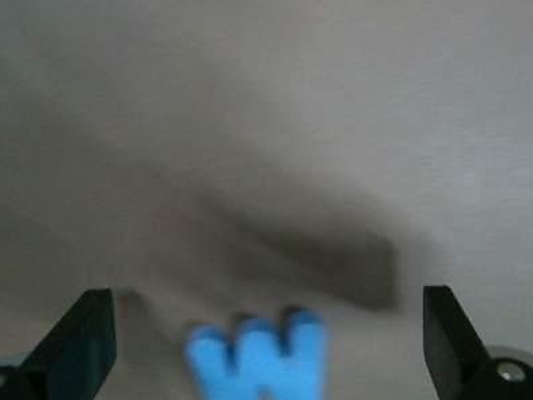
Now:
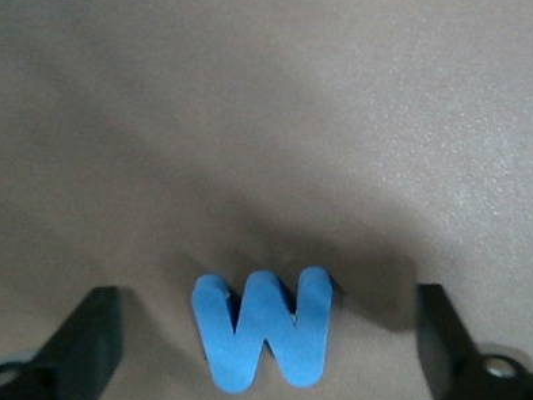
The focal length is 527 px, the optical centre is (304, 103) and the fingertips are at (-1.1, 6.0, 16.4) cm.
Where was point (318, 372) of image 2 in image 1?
out of view
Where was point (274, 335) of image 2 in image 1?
[270, 380]
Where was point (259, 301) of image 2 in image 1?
[252, 349]
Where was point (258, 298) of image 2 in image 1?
[250, 345]
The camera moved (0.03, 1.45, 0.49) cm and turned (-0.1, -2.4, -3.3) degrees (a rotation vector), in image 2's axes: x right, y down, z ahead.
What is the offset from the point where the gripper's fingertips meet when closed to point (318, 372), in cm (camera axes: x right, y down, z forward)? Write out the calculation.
Same point in image 1: out of view, so can't triangulate
Depth by eye ~ 14.8 cm
Right of the camera = (x - centre x) * depth / focal length = (318 - 304) * 14.8 / 527 = 0.4 cm
Down from the camera = (y - centre y) * depth / focal length = (372 - 103) * 14.8 / 527 = 7.6 cm
From the fingertips = (right, down, depth) - fingertips = (0.4, 7.6, 14.8) - (-1.1, 6.0, 16.4) = (1.5, 1.6, -1.6) cm
If I closed now, would that point be between the fingertips? maybe
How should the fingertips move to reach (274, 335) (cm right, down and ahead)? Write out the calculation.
Same point in image 1: (270, 380)
Lens distortion: small
With the camera's turn undone = (270, 380) rotated by (0.1, 2.4, 3.3) degrees = (276, 376)
Disparity in y = 376 - 335 = 41 px
Pixels from centre = 376 - 103 = 273 px
Depth = (focal length * move down - pixels from centre * move ahead) / disparity = (527 * 1.45 - 273 * 0.49) / 41 = (764.15 - 133.77) / 41 = 630.38 / 41 = 15.4 cm
Right of the camera = (x - centre x) * depth / focal length = (274 - 304) * 15.4 / 527 = -0.9 cm
Down from the camera = (y - centre y) * depth / focal length = (335 - 103) * 15.4 / 527 = 6.8 cm
From the fingertips = (right, down, depth) - fingertips = (-0.9, 6.8, 15.4) - (-1.1, 6.0, 16.4) = (0.2, 0.8, -1.0) cm
If I closed now, would that point be between the fingertips? yes
